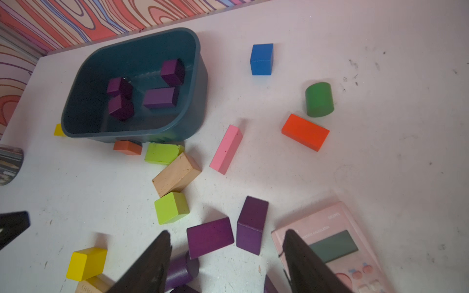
Which direction of camera yaw, left or right, would take the pink calculator farther from the middle of the image? -> left
Suppose a hand presses on the camera-view left side of the pink calculator and shoves it sideways; will the pink calculator go toward the gripper or away from the gripper? -> away from the gripper
Scanning the photo from top to bottom, do you reach the pink bar at pixel <225, 153> before the pink calculator? -> yes
